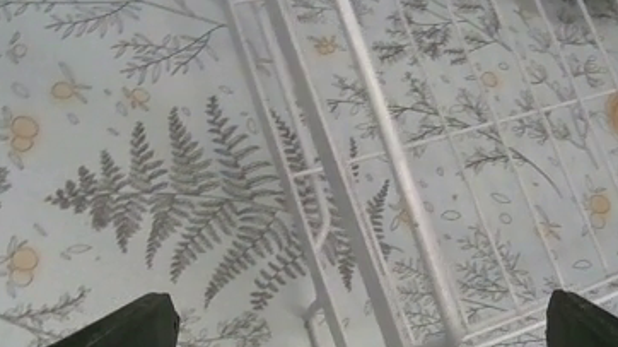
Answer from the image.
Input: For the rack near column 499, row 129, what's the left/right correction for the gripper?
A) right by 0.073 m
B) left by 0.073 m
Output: A)
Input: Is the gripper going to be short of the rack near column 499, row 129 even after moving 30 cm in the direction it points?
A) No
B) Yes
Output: A)
